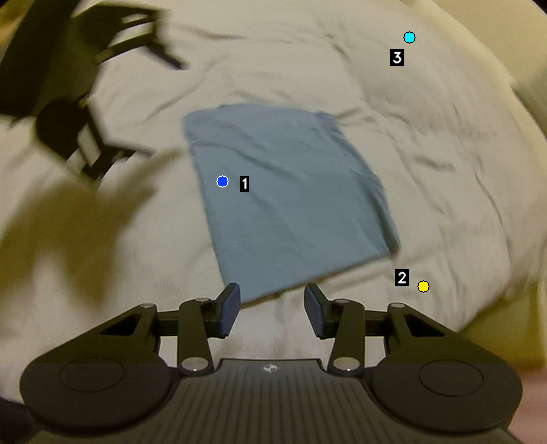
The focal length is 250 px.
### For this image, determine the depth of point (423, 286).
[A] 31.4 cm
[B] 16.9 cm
A

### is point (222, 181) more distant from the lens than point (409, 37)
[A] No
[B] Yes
A

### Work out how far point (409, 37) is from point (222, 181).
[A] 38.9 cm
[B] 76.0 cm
B

